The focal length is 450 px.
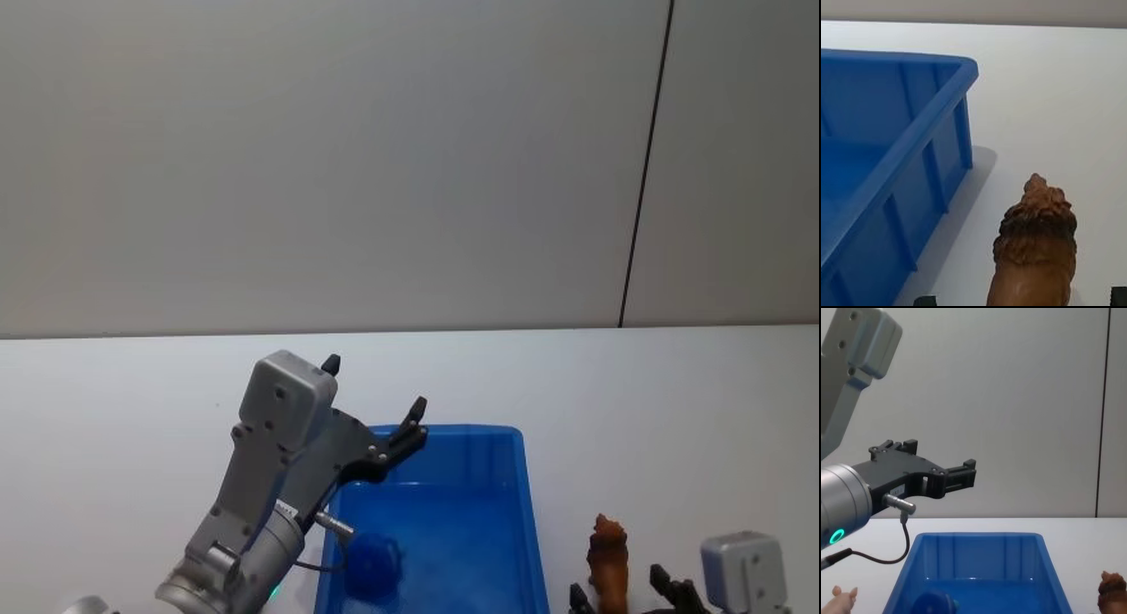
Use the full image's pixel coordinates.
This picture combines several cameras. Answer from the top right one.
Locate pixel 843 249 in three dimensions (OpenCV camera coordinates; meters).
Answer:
(-0.047, 0.035, 0.164)

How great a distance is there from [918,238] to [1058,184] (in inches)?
3.98

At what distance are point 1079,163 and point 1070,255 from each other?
0.471 ft

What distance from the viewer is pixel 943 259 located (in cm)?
24.4

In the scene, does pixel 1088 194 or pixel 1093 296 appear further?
pixel 1088 194

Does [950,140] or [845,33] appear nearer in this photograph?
[950,140]

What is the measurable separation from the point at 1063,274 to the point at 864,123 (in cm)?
21.0

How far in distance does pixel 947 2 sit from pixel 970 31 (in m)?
0.057

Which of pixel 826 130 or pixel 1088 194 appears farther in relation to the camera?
pixel 826 130

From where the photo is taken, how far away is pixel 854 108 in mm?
327

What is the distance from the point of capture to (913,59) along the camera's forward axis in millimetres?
294

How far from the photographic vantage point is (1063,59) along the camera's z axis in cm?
44.3

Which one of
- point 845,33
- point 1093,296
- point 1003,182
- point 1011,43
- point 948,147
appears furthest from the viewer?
point 845,33

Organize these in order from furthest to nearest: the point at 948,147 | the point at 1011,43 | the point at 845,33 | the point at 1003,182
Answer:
the point at 845,33 → the point at 1011,43 → the point at 1003,182 → the point at 948,147

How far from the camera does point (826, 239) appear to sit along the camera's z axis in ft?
0.535

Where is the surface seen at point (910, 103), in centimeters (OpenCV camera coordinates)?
(-4.2, -3.2, 31.0)

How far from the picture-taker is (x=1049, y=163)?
310 millimetres

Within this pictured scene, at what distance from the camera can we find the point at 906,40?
0.522m

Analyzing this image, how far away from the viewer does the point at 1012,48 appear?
475mm

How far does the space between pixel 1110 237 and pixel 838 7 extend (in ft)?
1.616

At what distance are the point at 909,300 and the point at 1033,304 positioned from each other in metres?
0.086

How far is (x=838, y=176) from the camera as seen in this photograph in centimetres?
31.5

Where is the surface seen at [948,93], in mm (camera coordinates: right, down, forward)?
(-13, -32, 248)
